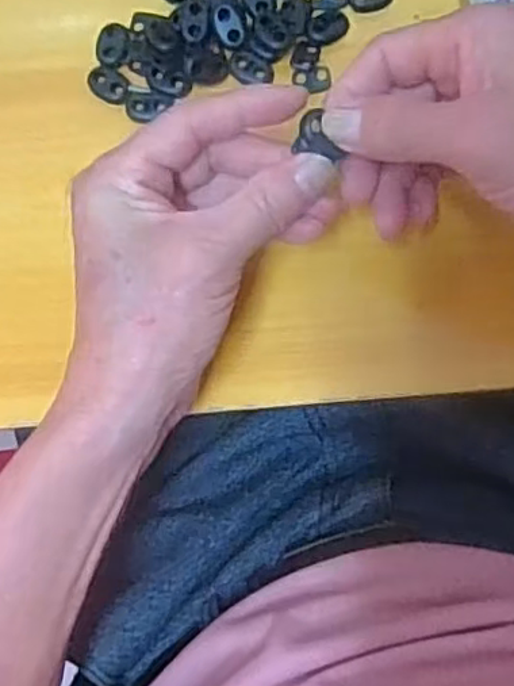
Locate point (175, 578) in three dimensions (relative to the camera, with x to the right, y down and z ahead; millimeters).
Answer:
(-39, 112, 371)

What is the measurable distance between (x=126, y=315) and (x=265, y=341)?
3.42 inches

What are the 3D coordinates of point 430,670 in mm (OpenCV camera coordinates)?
(63, 119, 283)

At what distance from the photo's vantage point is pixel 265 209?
0.288 meters

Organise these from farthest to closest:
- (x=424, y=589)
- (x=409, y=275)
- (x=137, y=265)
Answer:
1. (x=409, y=275)
2. (x=424, y=589)
3. (x=137, y=265)

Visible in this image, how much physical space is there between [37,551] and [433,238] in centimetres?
21.6

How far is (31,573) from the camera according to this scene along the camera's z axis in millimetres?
290

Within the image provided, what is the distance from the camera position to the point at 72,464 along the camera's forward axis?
283mm

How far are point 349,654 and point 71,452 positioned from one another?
0.131 m

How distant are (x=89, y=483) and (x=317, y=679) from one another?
114 mm

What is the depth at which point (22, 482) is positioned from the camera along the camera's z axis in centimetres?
28.3

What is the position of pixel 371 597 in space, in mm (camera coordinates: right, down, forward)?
(46, 103, 315)

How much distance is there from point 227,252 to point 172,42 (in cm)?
13.9

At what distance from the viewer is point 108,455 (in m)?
0.288

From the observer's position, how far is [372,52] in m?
0.293

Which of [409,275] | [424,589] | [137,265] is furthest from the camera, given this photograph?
[409,275]

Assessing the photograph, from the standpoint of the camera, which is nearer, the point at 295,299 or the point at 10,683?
the point at 10,683

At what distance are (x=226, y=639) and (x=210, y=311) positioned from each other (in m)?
0.148

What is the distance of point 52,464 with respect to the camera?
283 mm

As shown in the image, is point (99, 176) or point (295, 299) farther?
point (295, 299)

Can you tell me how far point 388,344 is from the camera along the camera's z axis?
35.1 centimetres

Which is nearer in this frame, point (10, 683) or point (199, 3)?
point (10, 683)

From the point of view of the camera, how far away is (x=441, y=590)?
12.55 inches
